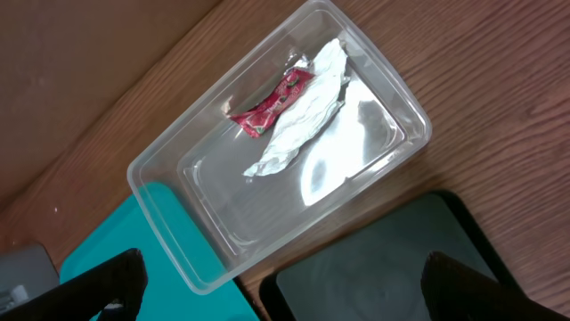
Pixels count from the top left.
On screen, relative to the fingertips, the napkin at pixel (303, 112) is higher.
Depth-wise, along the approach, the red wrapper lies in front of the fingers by 30 cm.
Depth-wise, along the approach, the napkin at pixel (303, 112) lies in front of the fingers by 28 cm.
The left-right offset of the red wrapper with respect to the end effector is 2 cm left.
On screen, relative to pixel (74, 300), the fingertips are higher.
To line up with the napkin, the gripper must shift right.
